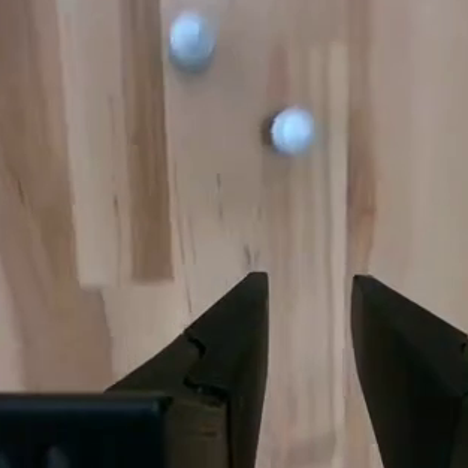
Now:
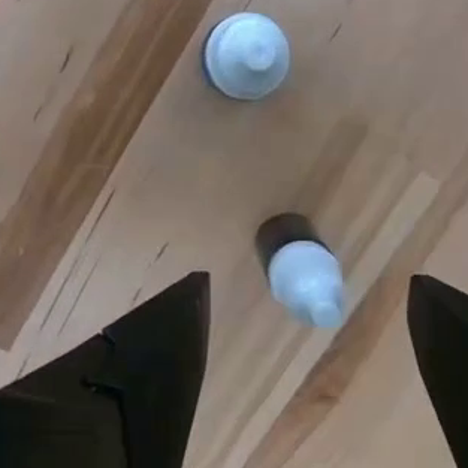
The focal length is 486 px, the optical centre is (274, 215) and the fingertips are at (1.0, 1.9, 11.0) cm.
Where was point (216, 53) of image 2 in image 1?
[175, 50]
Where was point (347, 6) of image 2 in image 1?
out of view
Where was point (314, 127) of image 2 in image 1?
[254, 58]
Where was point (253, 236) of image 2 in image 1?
[260, 136]
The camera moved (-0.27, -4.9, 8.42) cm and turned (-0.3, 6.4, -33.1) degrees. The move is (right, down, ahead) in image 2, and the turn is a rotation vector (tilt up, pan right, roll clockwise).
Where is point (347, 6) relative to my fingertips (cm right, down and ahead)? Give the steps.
Same point in image 1: out of view, so can't triangulate
Estimated depth ≈ 13.3 cm
Right of the camera = (x - centre x) × depth / focal length = (347 - 274) × 13.3 / 486 = 2.0 cm
Down from the camera = (y - centre y) × depth / focal length = (6 - 215) × 13.3 / 486 = -5.7 cm
Offset = (right, down, depth) - fingertips = (2.0, -5.7, 13.3) - (1.0, 1.9, 11.0) = (1.0, -7.6, 2.3) cm
Between the fingers? no
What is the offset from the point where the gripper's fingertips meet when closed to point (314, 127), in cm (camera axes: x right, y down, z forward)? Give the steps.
Same point in image 1: (254, 58)
Lens distortion: small
With the camera's turn undone = (254, 58) rotated by (0.3, -6.4, 33.1) degrees = (293, 55)
Disparity in y = 55 - 127 = -72 px
Pixels from centre = 55 - 215 = -160 px
Depth = (focal length × move down - pixels from centre × move ahead) / disparity = (486 × (-4.9) - (-160) × 8.42) / (-72) = (-2381.4 - (-1347.2)) / (-72) = -1034.2 / (-72) = 14.4 cm
Right of the camera = (x - centre x) × depth / focal length = (314 - 274) × 14.4 / 486 = 1.2 cm
Down from the camera = (y - centre y) × depth / focal length = (127 - 215) × 14.4 / 486 = -2.6 cm
Offset = (right, down, depth) - fingertips = (1.2, -2.6, 14.4) - (1.0, 1.9, 11.0) = (0.2, -4.5, 3.4) cm
Between the fingers? no
